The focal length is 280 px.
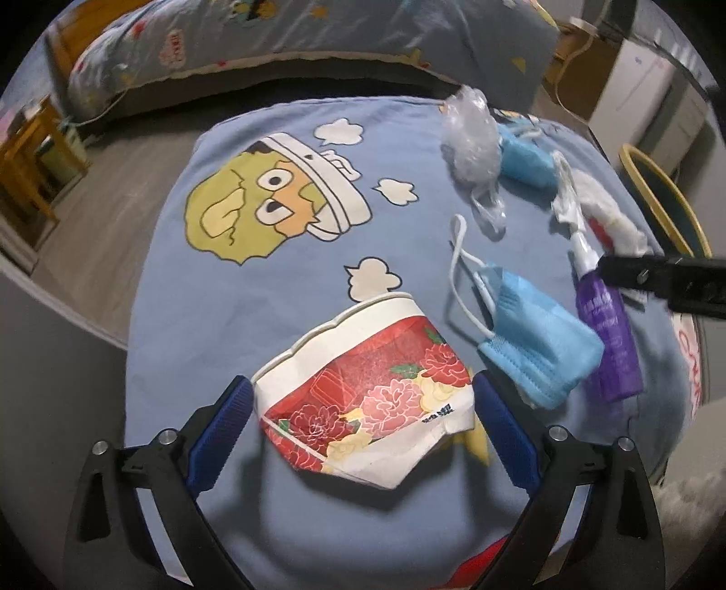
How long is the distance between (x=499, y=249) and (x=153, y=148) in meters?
1.016

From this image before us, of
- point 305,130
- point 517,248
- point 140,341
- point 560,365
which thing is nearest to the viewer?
point 560,365

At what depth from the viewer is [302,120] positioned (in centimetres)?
23.3

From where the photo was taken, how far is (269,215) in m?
0.180

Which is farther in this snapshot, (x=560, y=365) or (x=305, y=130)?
(x=305, y=130)

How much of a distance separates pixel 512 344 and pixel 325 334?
94 millimetres

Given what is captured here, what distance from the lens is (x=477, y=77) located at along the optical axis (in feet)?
1.225

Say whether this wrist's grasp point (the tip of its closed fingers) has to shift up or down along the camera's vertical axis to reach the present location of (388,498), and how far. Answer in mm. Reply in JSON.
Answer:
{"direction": "down", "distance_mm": 61}

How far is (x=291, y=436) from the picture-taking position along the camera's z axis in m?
0.099

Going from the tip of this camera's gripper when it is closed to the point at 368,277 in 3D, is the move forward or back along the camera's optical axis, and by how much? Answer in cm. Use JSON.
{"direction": "forward", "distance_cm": 3.2}

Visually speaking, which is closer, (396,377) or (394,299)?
(396,377)

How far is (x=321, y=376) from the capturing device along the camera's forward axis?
109mm

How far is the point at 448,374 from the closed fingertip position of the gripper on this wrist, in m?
0.043

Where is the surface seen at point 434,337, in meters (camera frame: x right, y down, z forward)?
(0.030, 0.016, 0.115)

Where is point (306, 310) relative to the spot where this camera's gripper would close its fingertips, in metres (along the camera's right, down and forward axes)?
(-0.031, -0.029, 0.022)

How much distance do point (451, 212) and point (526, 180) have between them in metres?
0.087

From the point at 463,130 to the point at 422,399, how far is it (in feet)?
0.645

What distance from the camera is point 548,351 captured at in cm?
10.7

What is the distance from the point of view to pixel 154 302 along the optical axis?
0.494ft

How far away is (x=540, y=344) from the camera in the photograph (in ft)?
0.365

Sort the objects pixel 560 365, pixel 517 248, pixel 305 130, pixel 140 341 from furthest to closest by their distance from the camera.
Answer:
pixel 305 130 > pixel 517 248 > pixel 140 341 > pixel 560 365

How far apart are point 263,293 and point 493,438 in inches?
5.43

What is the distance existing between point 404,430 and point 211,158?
263mm

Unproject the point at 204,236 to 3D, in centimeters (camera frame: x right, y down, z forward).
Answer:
(-11.2, -4.4, 17.1)

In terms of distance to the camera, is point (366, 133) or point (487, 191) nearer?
point (487, 191)

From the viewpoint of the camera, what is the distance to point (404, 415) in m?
0.096

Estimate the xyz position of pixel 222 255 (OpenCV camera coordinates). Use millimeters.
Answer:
(-93, -29, 165)
